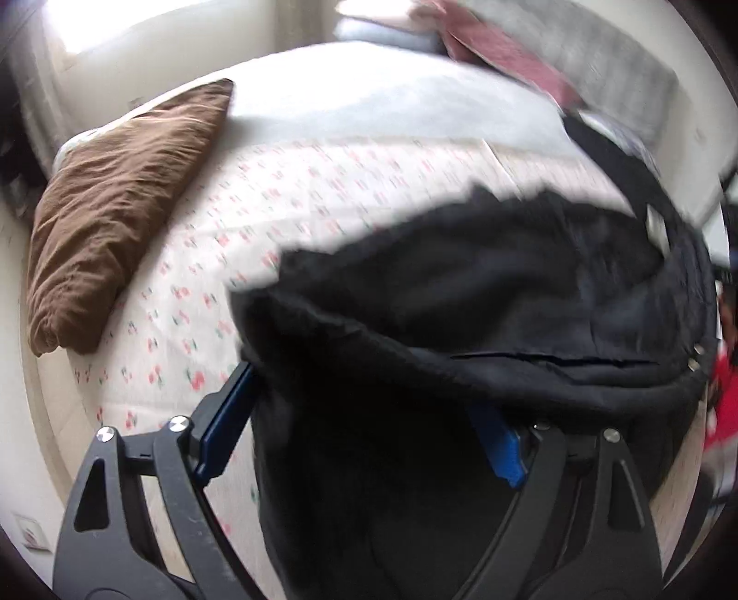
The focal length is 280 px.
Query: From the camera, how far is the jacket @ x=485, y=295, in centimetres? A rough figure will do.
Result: 19
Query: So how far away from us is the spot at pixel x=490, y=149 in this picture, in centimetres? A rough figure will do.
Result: 41
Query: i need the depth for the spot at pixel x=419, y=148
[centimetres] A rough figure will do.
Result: 38
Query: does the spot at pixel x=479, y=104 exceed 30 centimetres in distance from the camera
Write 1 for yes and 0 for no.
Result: 1
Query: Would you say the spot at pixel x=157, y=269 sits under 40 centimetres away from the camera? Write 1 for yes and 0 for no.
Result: 1
